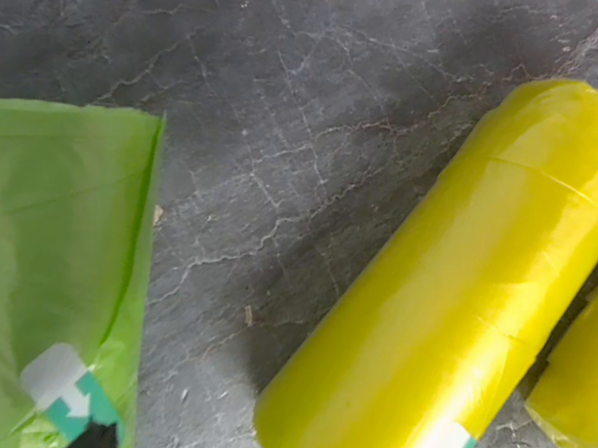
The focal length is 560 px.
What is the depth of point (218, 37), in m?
0.166
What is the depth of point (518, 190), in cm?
15.5
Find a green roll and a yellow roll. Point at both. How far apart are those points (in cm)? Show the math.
Green roll: at (27, 241), depth ≈ 11.1 cm
Yellow roll: at (373, 415), depth ≈ 13.8 cm
Difference in the image plane ≈ 8.2 cm
Depth difference = 13.8 - 11.1 = 2.7 cm
Total distance = √(difference in the image plane² + depth difference²) = √(8.2² + 2.7²) = 8.6 cm
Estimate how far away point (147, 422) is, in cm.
16.2
